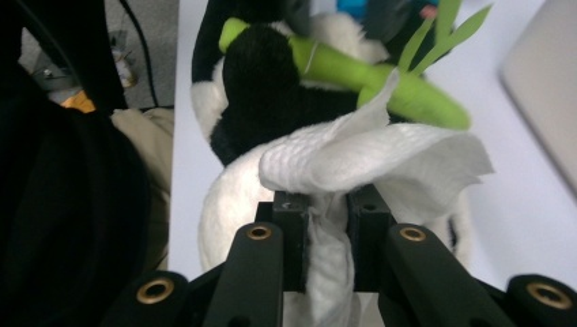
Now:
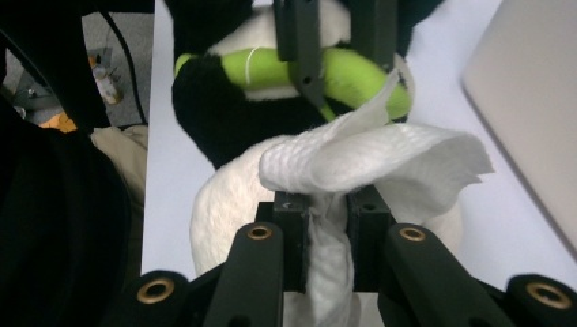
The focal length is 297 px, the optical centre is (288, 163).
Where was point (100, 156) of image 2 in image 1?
[120, 137]
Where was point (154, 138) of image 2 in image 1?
[179, 121]
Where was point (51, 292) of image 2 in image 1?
[74, 270]
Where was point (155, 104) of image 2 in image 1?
[180, 85]
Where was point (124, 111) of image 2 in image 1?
[138, 94]
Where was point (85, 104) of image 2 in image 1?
[104, 85]
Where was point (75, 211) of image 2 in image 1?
[97, 192]
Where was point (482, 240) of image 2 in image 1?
[520, 239]
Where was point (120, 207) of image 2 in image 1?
[140, 190]
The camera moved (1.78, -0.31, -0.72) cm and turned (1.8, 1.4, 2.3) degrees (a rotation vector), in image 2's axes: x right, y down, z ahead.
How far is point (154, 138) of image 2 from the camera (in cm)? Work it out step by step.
Match in image 1: (179, 121)
Lens distortion: small
Without the rotation = (179, 121) rotated by (-1.8, -1.4, -2.3) degrees = (170, 135)
Shift in x = 170 − 154 = 16 px
Pixels from centre = 170 − 288 = -118 px
Depth = (focal length × move right − pixels from centre × move ahead) / shift = (297 × 1.78 − (-118) × (-0.72)) / 16 = (528.66 − 84.96) / 16 = 443.7 / 16 = 27.7 cm
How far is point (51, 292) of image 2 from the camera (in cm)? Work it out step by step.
Match in image 1: (74, 270)
Lens distortion: small
Without the rotation = (74, 270) rotated by (-1.8, -1.4, -2.3) degrees = (65, 292)
Shift in x = 65 − 51 = 14 px
Pixels from centre = 65 − 288 = -223 px
Depth = (focal length × move right − pixels from centre × move ahead) / shift = (297 × 1.78 − (-223) × (-0.72)) / 14 = (528.66 − 160.56) / 14 = 368.1 / 14 = 26.3 cm
